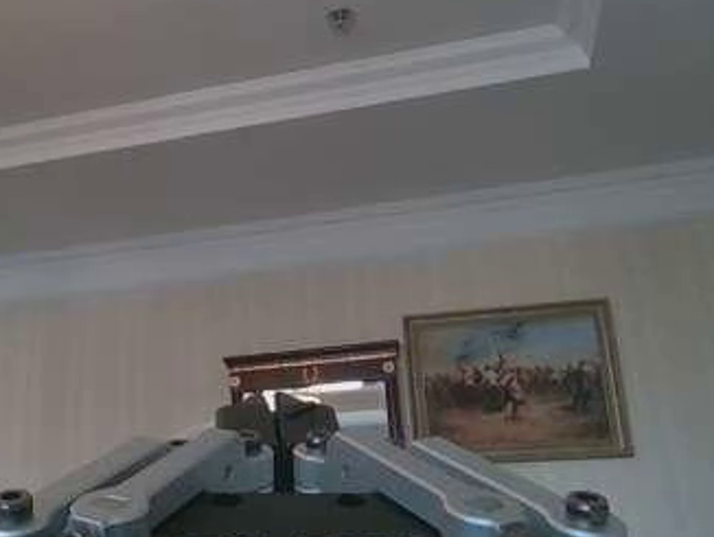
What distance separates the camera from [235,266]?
3.916 metres

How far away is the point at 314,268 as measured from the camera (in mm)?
3851

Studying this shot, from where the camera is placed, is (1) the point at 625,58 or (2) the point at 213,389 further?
(2) the point at 213,389

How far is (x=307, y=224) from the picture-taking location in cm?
391.2

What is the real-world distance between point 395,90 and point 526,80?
42.4 centimetres

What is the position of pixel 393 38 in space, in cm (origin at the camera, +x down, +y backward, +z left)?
(-74.6, -279.1, -11.3)

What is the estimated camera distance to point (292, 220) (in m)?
3.898

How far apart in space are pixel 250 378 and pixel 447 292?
90.9 centimetres

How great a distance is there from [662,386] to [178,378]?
1.972m

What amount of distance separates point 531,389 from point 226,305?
1.339 m

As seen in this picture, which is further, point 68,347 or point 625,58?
point 68,347

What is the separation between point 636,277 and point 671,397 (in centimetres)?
48.4

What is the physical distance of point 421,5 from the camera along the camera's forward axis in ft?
8.638

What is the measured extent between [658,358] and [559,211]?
69.6 centimetres

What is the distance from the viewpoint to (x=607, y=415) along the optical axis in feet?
11.442

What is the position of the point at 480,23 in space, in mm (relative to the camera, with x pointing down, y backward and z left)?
(-780, -2767, -386)

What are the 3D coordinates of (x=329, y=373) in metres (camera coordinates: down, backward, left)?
(0.438, -3.644, 0.124)

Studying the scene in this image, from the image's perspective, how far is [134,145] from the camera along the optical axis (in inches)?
119.86

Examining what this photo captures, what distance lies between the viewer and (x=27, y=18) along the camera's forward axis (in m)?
2.451

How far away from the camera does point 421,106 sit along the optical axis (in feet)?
9.835

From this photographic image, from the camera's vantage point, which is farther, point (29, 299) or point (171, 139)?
point (29, 299)
